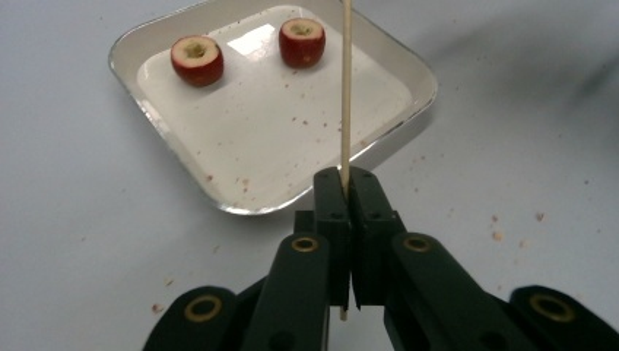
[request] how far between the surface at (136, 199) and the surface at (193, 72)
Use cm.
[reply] About 7.4 centimeters
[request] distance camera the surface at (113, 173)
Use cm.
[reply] About 15.9 centimeters
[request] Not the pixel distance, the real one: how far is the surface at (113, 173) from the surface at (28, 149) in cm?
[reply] About 4.8 centimeters
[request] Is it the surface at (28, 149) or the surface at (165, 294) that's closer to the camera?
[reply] The surface at (165, 294)
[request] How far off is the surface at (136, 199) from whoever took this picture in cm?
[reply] About 15.2 centimeters
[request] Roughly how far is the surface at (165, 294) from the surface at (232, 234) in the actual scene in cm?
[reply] About 3.7 centimeters
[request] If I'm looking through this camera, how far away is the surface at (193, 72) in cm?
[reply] About 17.4 centimeters
